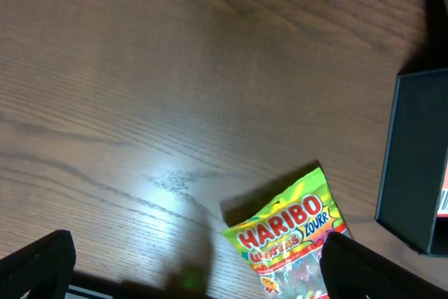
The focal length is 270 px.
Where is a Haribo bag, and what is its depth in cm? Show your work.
Pixel: (279, 239)
Opposite edges: (260, 275), (342, 218)
Size in pixels = √((342 − 260)² + (275 − 218)²) = 100 px
True size ≈ 12.3 cm
Distance from the camera = focal length × true size ÷ size in pixels = 270 × 12.3 ÷ 100 = 33.2 cm
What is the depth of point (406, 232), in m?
0.291
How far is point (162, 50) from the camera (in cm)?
31.7
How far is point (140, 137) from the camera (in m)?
0.339
